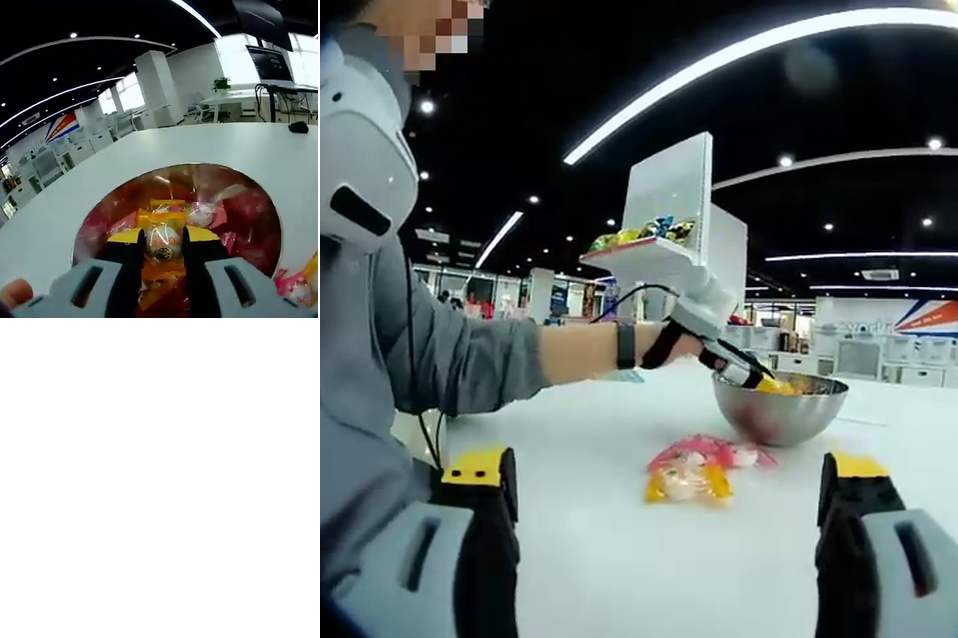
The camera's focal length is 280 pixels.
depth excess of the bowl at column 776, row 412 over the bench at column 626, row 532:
0.11 meters
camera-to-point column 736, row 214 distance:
4.16 meters
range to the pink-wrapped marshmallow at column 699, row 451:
0.28 meters
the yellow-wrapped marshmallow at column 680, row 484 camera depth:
0.21 meters
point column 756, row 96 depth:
1.75 meters
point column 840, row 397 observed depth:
0.26 meters
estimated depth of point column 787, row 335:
2.48 meters
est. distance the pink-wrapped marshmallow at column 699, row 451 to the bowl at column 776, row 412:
0.10 meters
